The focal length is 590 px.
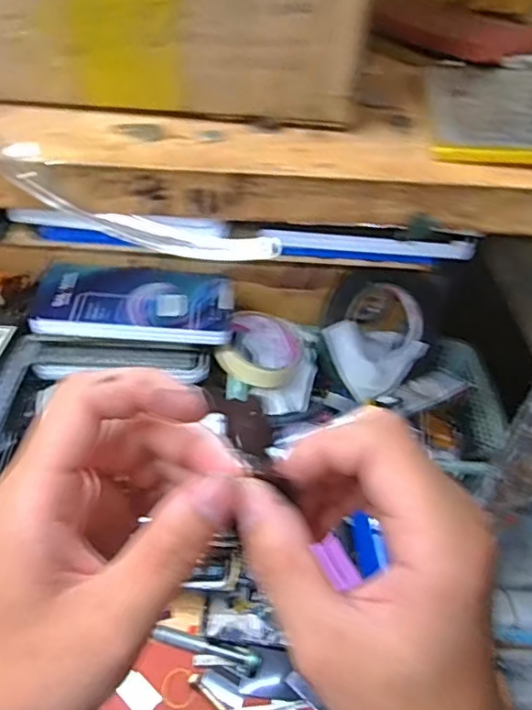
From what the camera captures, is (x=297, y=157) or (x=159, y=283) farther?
(x=159, y=283)

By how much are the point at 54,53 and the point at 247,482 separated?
6.78 inches

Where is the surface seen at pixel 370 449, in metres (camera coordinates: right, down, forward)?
(0.033, 0.032, 0.189)

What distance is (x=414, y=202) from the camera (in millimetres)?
226

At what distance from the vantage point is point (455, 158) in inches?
9.08

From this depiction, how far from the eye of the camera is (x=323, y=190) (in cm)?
22.2

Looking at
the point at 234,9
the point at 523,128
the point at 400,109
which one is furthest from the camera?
the point at 400,109

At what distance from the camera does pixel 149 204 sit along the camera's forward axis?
0.222 m

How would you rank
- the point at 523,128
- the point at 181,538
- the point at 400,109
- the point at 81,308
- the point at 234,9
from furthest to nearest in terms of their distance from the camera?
the point at 81,308 → the point at 400,109 → the point at 523,128 → the point at 234,9 → the point at 181,538

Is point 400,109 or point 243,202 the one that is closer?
point 243,202

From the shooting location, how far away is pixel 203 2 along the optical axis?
8.64 inches

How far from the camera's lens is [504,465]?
0.442m

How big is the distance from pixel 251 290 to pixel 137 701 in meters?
0.411

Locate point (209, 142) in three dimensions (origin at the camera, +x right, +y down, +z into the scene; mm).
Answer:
(-22, -77, 231)

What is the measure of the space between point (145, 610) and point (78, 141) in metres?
0.168

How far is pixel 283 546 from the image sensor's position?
19.2cm

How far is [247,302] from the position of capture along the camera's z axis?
64.8 centimetres

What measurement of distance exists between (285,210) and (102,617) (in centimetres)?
15.6

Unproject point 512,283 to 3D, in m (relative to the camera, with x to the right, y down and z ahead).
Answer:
(0.212, -0.057, 0.536)

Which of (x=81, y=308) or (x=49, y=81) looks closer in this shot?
(x=49, y=81)

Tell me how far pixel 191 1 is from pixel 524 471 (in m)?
0.366

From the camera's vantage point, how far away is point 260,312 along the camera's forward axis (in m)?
0.657

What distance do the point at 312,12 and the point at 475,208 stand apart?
8.7 centimetres
